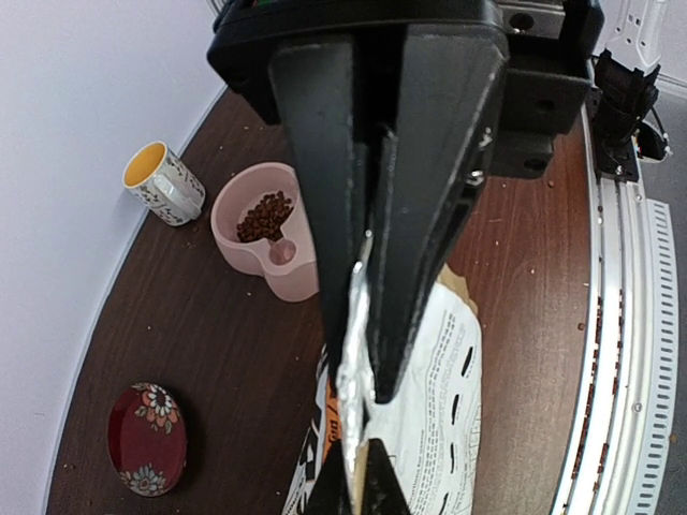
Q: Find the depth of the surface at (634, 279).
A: approx. 13.6 inches
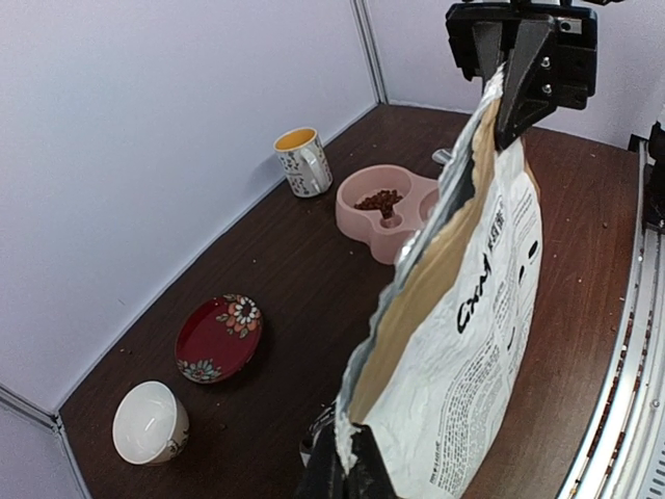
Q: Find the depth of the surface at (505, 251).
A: approx. 7.2 inches
